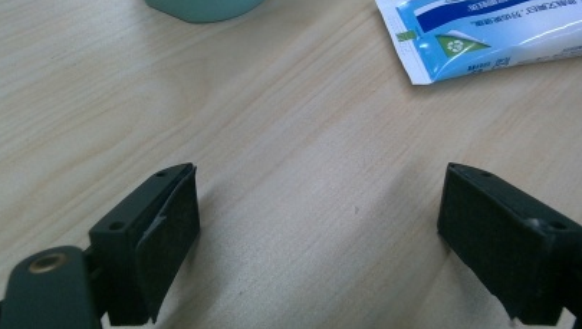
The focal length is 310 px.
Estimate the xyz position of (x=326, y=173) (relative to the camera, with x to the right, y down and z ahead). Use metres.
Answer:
(0.013, 0.003, 0.115)

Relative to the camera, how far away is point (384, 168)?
0.12 m

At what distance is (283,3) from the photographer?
0.16 metres

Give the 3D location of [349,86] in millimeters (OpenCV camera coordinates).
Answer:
(25, -33, 133)

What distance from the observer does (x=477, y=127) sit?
124 millimetres

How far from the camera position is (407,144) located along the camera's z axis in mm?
120

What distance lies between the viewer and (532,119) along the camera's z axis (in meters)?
0.12

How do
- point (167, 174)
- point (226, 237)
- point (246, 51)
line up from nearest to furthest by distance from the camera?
point (167, 174), point (226, 237), point (246, 51)

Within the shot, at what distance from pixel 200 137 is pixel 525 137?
12.7 cm

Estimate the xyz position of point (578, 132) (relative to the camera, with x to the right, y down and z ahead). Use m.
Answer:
(0.113, -0.012, 0.122)

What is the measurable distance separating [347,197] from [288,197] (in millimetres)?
21

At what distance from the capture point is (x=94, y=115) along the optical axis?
12.5cm

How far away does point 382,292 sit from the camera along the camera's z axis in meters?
0.10

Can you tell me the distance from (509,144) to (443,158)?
0.03 meters

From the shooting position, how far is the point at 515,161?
116mm

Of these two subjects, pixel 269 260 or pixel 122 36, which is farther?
pixel 122 36

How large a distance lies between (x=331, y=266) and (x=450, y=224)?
37mm

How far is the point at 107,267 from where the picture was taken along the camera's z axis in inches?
2.41

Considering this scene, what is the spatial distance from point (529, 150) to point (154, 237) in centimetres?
13.3

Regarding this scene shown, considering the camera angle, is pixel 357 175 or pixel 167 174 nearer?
pixel 167 174

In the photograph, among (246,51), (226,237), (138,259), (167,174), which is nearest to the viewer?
(138,259)

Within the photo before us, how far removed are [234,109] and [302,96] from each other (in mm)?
29

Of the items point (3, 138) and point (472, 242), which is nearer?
point (472, 242)
